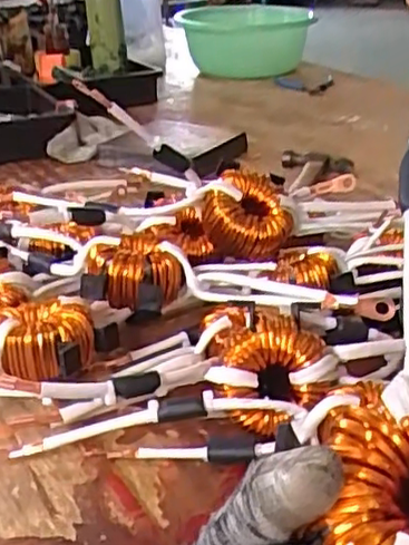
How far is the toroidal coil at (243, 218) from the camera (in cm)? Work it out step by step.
Edges: (200, 216), (292, 216)
Actual size ≈ 8.0 cm
Size in the image = 292 − 200 = 92 px
Focal length ≈ 700 px
Depth = focal length × actual size / size in the image = 700 × 8.0 / 92 = 60.9 cm
